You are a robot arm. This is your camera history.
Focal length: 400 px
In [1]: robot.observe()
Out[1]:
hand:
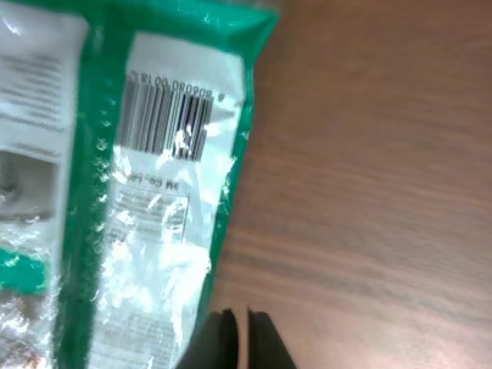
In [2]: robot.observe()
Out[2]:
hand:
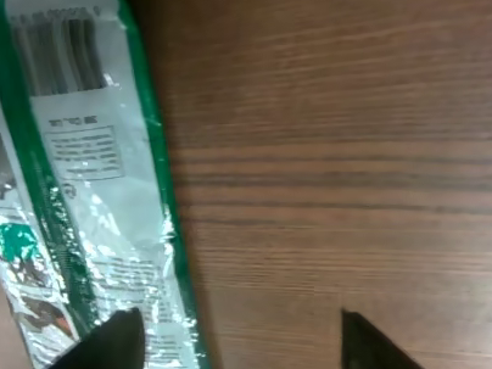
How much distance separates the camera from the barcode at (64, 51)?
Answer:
About 15.4 cm
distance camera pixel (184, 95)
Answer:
About 16.5 cm
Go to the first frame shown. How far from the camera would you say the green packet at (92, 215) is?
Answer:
About 17.4 cm
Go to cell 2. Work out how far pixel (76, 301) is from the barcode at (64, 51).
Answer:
About 13.0 cm
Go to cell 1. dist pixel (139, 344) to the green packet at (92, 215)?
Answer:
About 6.9 cm
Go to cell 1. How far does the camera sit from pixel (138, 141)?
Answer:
About 16.3 cm
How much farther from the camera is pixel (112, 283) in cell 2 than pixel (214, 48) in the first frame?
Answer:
4.2 cm
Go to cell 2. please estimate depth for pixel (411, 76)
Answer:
About 14.0 cm
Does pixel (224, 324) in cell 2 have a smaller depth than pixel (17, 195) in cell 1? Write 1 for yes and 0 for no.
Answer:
0
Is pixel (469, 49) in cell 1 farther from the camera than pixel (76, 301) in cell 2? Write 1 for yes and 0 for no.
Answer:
0
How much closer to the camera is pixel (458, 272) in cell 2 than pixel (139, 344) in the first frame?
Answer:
3.1 cm
